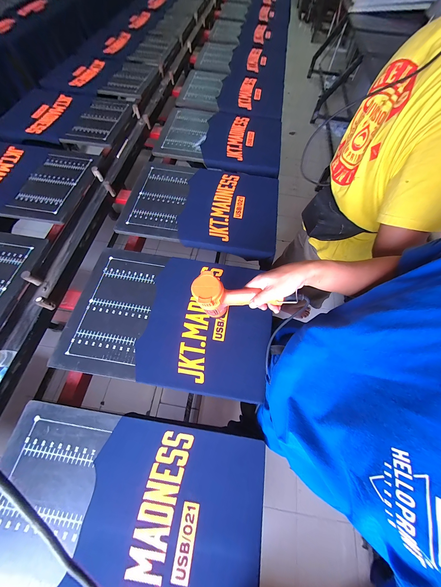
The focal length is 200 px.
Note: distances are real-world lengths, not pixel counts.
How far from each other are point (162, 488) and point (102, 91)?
1.93m

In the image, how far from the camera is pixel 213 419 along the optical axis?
1.02 metres

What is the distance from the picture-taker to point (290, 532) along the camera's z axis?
41.79 inches

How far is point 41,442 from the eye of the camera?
466 millimetres

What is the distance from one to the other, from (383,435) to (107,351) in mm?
599

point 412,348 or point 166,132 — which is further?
point 166,132

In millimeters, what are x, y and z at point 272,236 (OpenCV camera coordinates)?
(194, -213, 737)

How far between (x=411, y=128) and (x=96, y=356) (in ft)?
2.98

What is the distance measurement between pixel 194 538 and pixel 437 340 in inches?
23.09

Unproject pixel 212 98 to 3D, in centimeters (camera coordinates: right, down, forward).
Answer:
(-5.0, -120.8, 121.2)

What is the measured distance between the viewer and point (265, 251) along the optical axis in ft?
2.36

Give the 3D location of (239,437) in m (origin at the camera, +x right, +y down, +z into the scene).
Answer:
(0.045, 0.351, 0.476)

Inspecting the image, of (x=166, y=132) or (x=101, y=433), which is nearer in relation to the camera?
(x=101, y=433)

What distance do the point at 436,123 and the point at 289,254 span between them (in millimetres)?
789

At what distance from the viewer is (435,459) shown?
0.518ft

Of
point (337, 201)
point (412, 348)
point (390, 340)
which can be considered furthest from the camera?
point (337, 201)

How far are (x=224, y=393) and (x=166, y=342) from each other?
0.21 meters

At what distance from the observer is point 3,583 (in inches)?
16.43

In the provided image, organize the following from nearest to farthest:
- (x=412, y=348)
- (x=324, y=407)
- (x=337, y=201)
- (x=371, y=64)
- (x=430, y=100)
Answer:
(x=412, y=348) < (x=324, y=407) < (x=430, y=100) < (x=337, y=201) < (x=371, y=64)

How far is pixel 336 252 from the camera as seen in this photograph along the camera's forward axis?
0.72 meters

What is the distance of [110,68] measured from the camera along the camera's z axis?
1332 mm

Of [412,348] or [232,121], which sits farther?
[232,121]

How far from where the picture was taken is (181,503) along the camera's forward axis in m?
0.43
